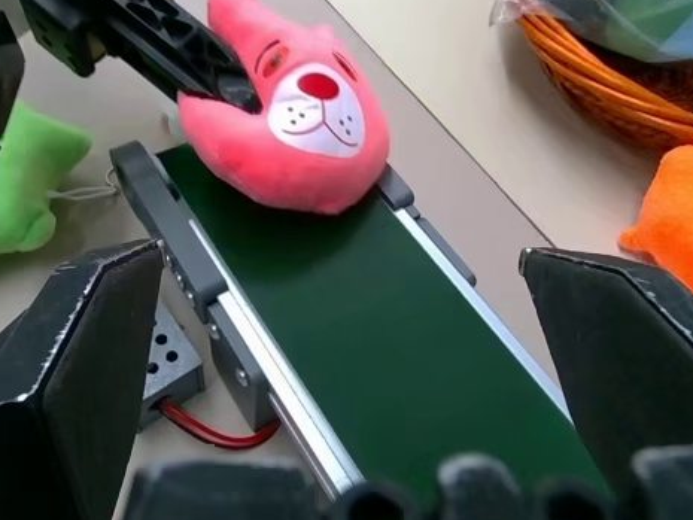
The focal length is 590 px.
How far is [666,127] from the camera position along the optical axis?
0.328 meters

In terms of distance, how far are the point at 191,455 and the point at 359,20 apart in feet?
1.062

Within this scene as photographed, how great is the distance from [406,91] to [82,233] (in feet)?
0.756

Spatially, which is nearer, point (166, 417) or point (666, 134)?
point (166, 417)

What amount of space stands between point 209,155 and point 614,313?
0.184m

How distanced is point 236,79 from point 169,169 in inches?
2.33

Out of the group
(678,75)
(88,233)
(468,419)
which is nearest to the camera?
(468,419)

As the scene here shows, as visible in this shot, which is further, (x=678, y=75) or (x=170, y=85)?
(x=678, y=75)

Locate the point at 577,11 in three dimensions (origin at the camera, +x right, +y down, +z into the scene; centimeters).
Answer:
(13.7, -14.8, 35.0)

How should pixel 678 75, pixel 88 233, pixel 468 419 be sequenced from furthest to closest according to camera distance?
pixel 678 75
pixel 88 233
pixel 468 419

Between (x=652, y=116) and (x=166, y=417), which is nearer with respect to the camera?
(x=166, y=417)

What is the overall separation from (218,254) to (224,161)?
0.038 metres

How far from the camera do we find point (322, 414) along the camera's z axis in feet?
0.711

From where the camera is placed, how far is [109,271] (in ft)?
0.248

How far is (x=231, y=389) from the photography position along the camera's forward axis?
0.258 meters

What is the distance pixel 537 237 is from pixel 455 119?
0.098 m

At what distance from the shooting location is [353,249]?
26.0 cm

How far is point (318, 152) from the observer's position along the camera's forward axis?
0.235m

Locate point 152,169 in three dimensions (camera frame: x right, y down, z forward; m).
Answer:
(-0.086, -0.040, 0.253)

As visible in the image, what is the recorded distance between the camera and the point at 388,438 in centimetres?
21.8

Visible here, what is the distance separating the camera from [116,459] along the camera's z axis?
0.252 feet

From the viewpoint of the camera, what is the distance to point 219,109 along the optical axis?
0.748 ft

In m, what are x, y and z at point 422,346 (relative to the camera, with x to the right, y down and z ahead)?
(0.030, 0.034, 0.241)
